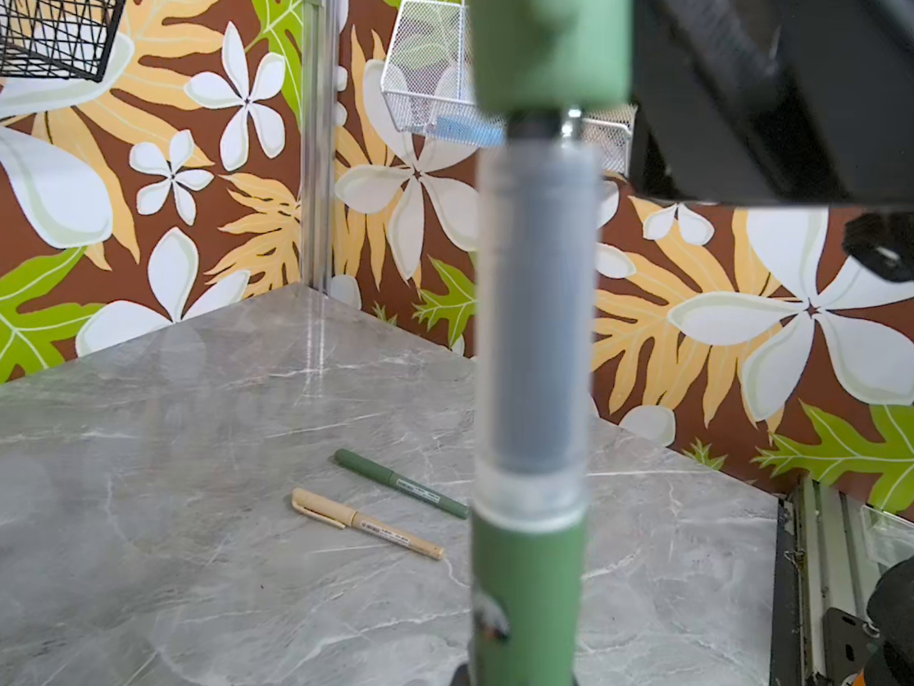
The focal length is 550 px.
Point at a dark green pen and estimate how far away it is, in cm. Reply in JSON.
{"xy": [368, 468], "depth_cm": 51.4}
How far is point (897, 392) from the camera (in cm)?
58.4
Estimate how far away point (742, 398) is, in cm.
65.9
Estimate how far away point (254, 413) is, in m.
0.557
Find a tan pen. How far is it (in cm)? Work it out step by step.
Location: (325, 509)
Opposite edges: (291, 497), (444, 555)
Span in pixels = √((444 − 291)² + (555 − 497)²) = 164 px
Physical span ≈ 13.7 cm
Depth = focal length × physical span ÷ span in pixels = 550 × 13.7 ÷ 164 = 45.9 cm
